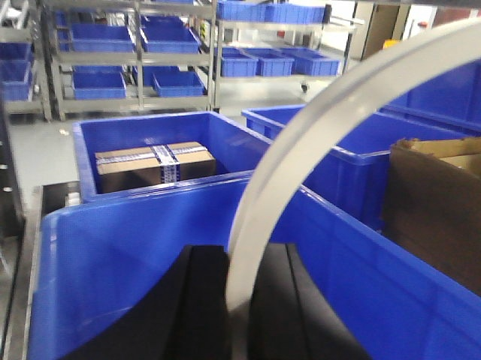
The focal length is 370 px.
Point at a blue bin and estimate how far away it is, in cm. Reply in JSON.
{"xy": [236, 146], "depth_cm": 84.3}
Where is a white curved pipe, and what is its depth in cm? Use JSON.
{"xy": [404, 65], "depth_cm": 9.6}
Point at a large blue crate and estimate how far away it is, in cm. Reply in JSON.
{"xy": [404, 310], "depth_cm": 36.9}
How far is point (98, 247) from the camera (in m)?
0.479
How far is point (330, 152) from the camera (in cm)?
69.9
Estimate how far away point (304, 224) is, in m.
0.519
